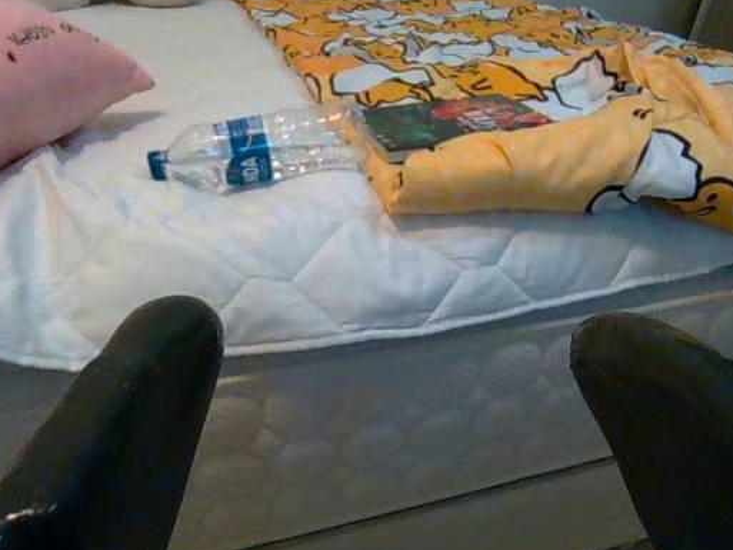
<question>please estimate depth for the bottle at (255, 153)
1. 140.4 centimetres
2. 32.6 centimetres
3. 86.3 centimetres
4. 53.0 centimetres</question>
<answer>4</answer>
<question>Say the depth of the surface at (262, 223).
1. 48.6 centimetres
2. 32.1 centimetres
3. 73.6 centimetres
4. 21.2 centimetres</question>
<answer>1</answer>
<question>If I'm looking through this camera, how far away is the surface at (647, 456)?
1. 8.2 centimetres
2. 1.5 centimetres
3. 4.7 centimetres
4. 2.7 centimetres</question>
<answer>1</answer>
<question>Which is the far one, the surface at (235, 200) or the surface at (325, 62)?
1. the surface at (325, 62)
2. the surface at (235, 200)</question>
<answer>1</answer>
